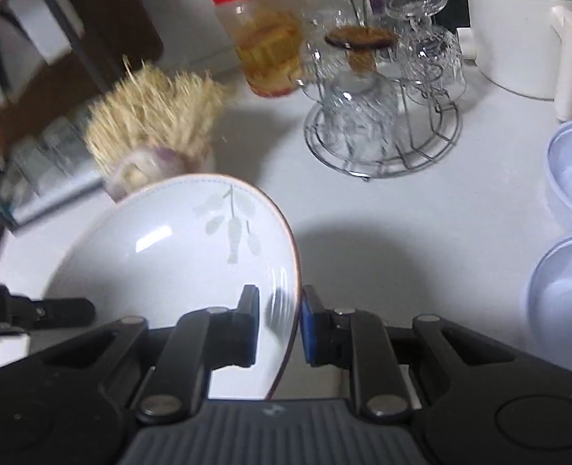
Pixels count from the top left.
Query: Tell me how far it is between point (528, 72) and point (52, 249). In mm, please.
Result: roughly 620 mm
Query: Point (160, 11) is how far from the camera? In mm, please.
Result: roughly 457 mm
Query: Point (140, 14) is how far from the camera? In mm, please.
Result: roughly 411 mm
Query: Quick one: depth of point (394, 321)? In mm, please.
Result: roughly 274 mm
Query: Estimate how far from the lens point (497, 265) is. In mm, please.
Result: roughly 269 mm
